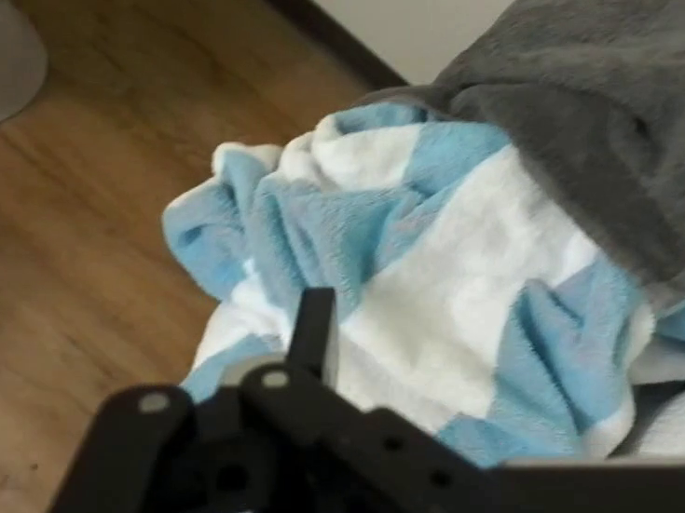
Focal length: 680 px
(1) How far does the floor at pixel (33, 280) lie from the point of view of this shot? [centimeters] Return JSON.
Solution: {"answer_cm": 111.6}
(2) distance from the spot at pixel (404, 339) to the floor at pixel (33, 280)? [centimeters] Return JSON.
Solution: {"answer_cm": 89.1}
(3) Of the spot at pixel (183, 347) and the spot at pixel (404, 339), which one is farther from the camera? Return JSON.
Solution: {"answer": "spot at pixel (183, 347)"}
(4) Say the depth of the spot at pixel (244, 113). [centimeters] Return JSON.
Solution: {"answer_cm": 121.5}
